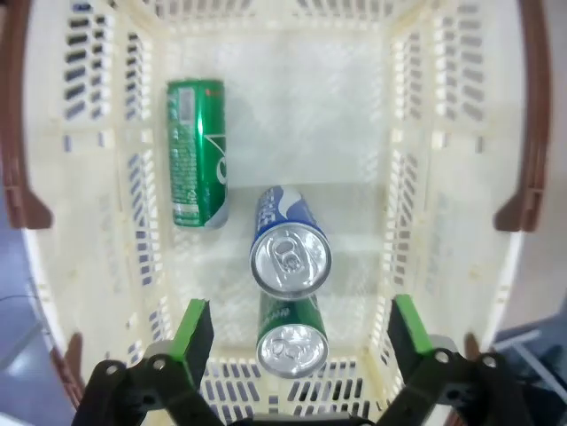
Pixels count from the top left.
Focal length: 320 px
Prompt: Of the green can located at (197, 153) and the blue can located at (290, 242), which has the smaller depth?
Response: the blue can

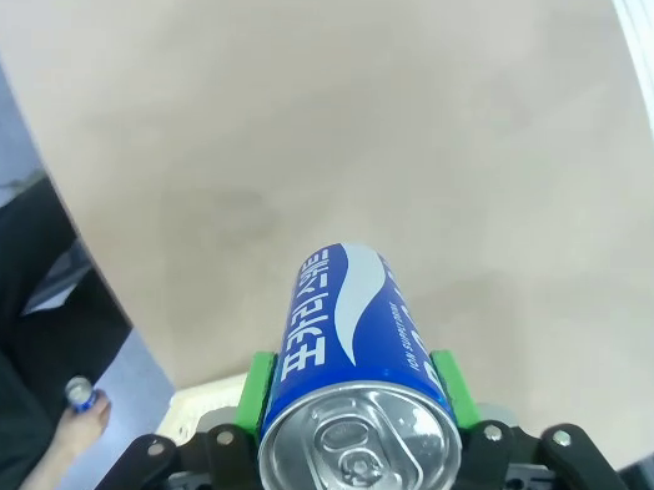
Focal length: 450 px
Prompt: Of the can located at (350, 362) and the spot at pixel (615, 404), which has the smaller depth?
Response: the can located at (350, 362)

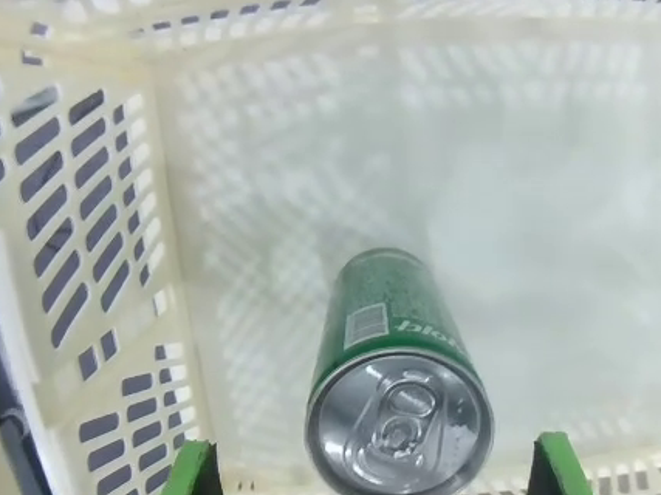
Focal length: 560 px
Prompt: Of the green can located at (395, 378) and the basket located at (51, 229), which has the smaller depth?
Response: the green can

